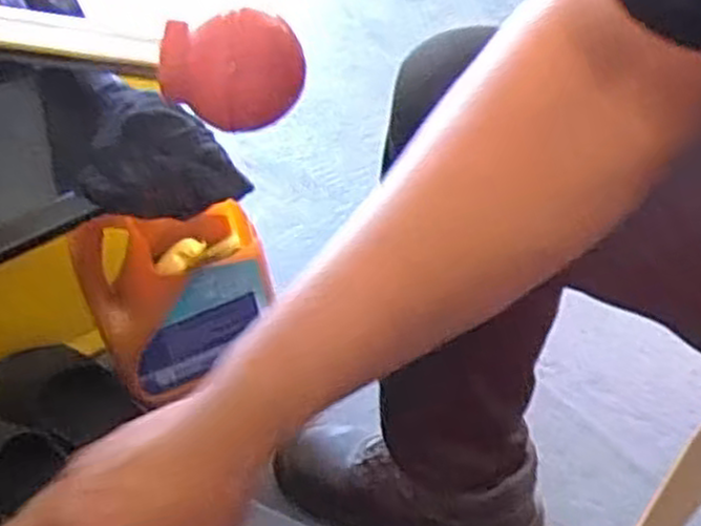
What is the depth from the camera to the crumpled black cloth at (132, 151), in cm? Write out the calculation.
Edge pixels: (41, 95), (253, 189)
Physical span across the view ≈ 21.3 cm
Apparent span = √((253 − 41)² + (189 − 95)²) = 232 px
Focal length ≈ 800 px
Depth = focal length × physical span ÷ apparent span = 800 × 21.3 ÷ 232 = 73.4 cm
